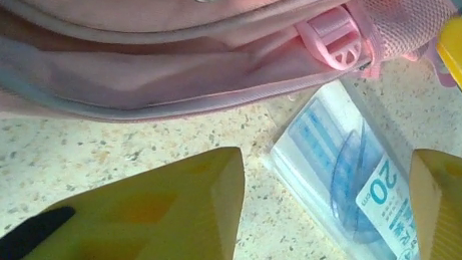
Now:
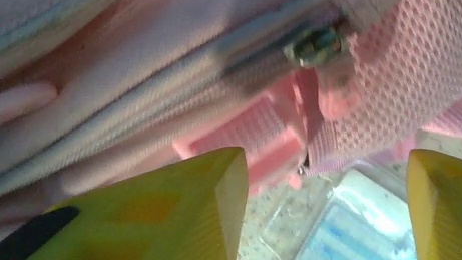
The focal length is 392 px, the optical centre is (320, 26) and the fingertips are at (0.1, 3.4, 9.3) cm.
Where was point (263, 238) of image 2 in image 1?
[267, 110]
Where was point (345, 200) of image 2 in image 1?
[324, 98]
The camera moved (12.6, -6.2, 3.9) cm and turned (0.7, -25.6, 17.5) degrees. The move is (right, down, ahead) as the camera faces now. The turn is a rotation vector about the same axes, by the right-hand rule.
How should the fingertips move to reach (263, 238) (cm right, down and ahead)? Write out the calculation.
Match in image 1: (267, 110)
Lens distortion: small
Without the rotation = (267, 110) rotated by (-0.7, 25.6, -17.5) degrees = (475, 105)
Shift in x = 475 - 263 = 212 px
Pixels from centre = 475 - 320 = 155 px
Depth = (focal length * move right - pixels from centre * move ahead) / shift = (392 * 12.6 - 155 * 3.9) / 212 = (4939.2 - 604.5) / 212 = 4334.7 / 212 = 20.4 cm
Right of the camera = (x - centre x) * depth / focal length = (263 - 320) * 20.4 / 392 = -3.0 cm
Down from the camera = (y - centre y) * depth / focal length = (238 - 26) * 20.4 / 392 = 11.0 cm
From the fingertips = (right, down, depth) - fingertips = (-3.0, 11.0, 20.4) - (0.1, 3.4, 9.3) = (-3.1, 7.6, 11.1) cm
Between the fingers? no
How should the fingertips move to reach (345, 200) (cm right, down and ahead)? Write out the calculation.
Match in image 1: (324, 98)
Lens distortion: small
Without the rotation = (324, 98) rotated by (-0.7, 25.6, -17.5) degrees = (537, 78)
Shift in x = 537 - 345 = 192 px
Pixels from centre = 537 - 320 = 217 px
Depth = (focal length * move right - pixels from centre * move ahead) / shift = (392 * 12.6 - 217 * 3.9) / 192 = (4939.2 - 846.3) / 192 = 4092.9 / 192 = 21.3 cm
Right of the camera = (x - centre x) * depth / focal length = (345 - 320) * 21.3 / 392 = 1.4 cm
Down from the camera = (y - centre y) * depth / focal length = (200 - 26) * 21.3 / 392 = 9.5 cm
From the fingertips = (right, down, depth) - fingertips = (1.4, 9.5, 21.3) - (0.1, 3.4, 9.3) = (1.3, 6.1, 12.0) cm
Between the fingers? no
